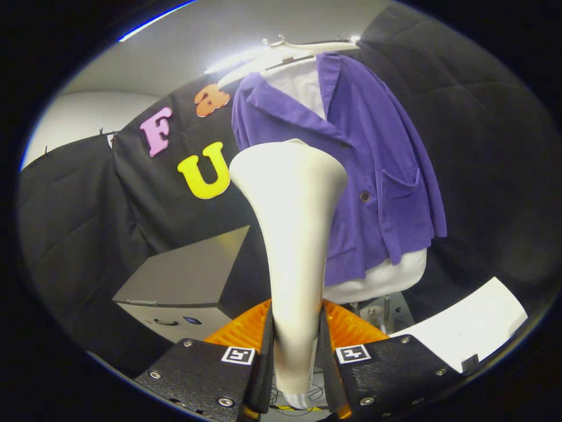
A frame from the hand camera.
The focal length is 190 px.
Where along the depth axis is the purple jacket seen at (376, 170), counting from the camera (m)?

Its depth is about 0.332 m.

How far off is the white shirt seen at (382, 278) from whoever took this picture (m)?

Its depth is about 0.399 m.

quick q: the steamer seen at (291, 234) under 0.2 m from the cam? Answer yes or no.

Yes.

